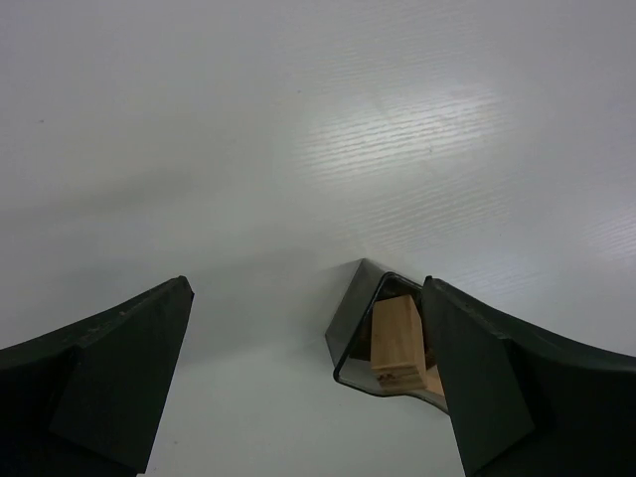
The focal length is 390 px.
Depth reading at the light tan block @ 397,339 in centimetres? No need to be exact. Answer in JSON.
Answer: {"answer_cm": 26}
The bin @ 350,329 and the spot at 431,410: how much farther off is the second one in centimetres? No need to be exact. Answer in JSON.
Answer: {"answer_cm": 8}
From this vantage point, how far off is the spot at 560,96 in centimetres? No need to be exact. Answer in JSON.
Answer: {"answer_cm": 31}
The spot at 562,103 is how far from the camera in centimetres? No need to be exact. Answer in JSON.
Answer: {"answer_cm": 31}
